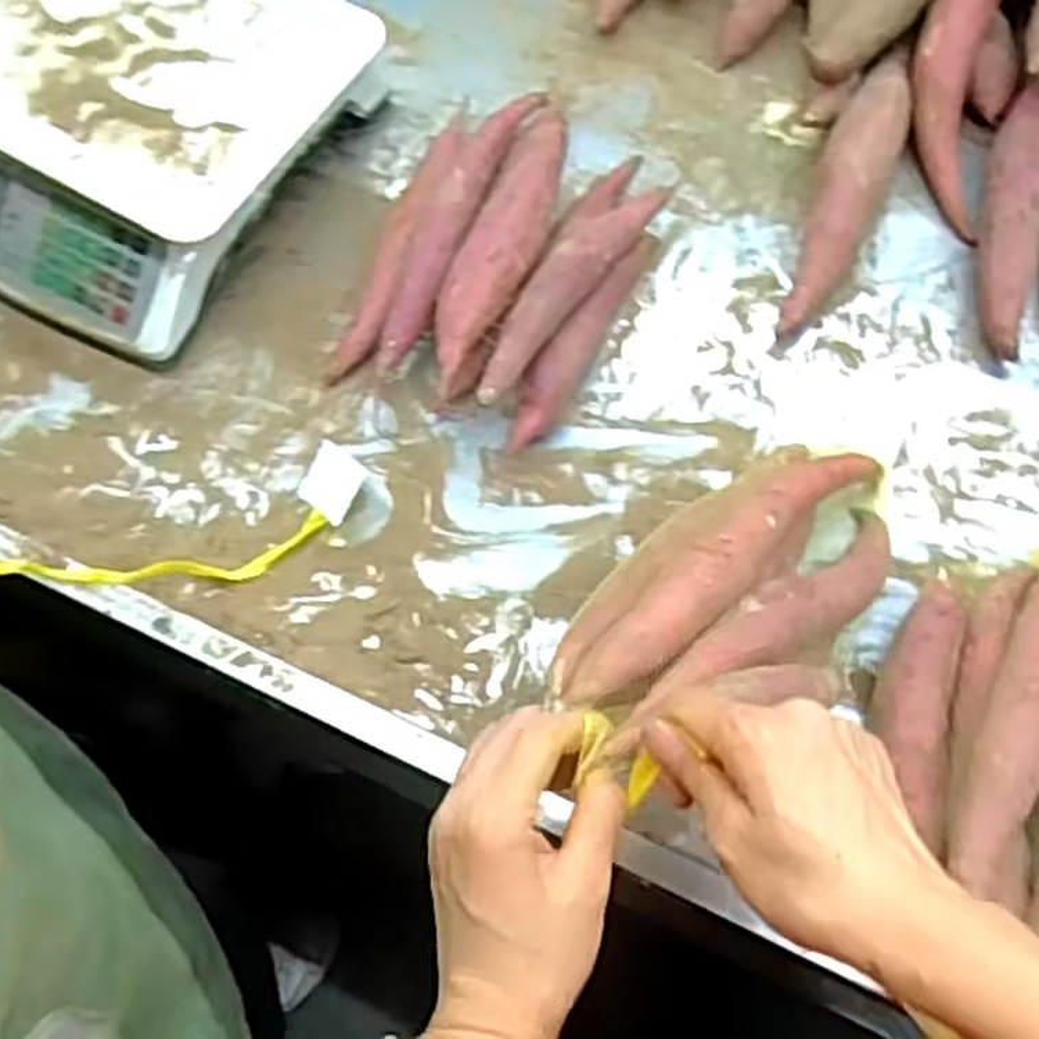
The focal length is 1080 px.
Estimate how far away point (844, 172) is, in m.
0.715
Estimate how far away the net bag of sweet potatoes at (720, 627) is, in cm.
56.4
